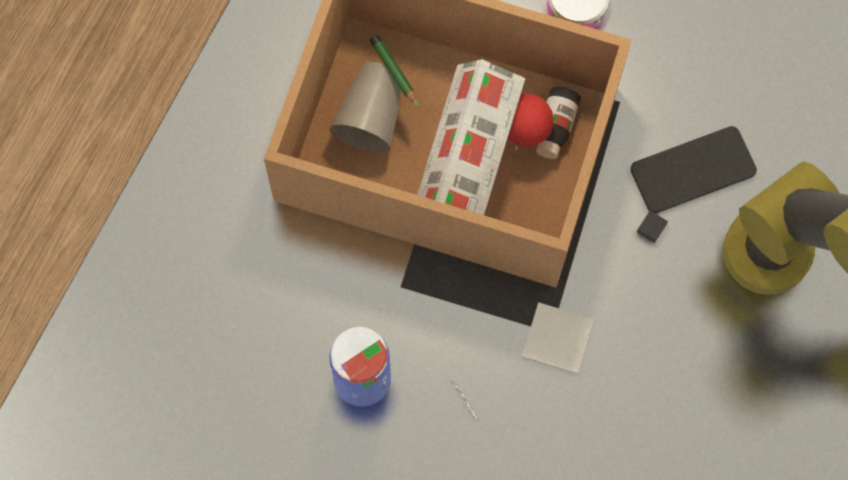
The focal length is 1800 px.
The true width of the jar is seven centimetres.
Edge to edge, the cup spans seven centimetres.
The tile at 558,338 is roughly eight centimetres across.
